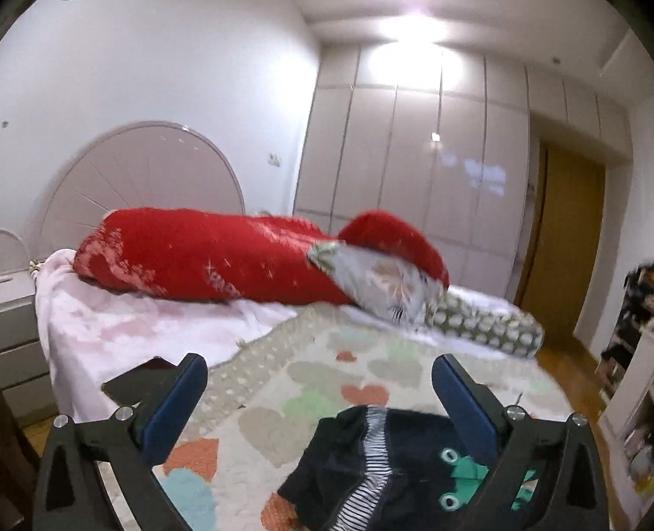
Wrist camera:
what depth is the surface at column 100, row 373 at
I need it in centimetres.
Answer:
30.2 centimetres
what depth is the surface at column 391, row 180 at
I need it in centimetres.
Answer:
214.5 centimetres
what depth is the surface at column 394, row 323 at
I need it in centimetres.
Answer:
76.6 centimetres
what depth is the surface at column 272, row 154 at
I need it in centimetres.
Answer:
208.2 centimetres
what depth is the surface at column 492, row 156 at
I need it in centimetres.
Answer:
174.0 centimetres
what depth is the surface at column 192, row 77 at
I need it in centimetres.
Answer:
118.4 centimetres
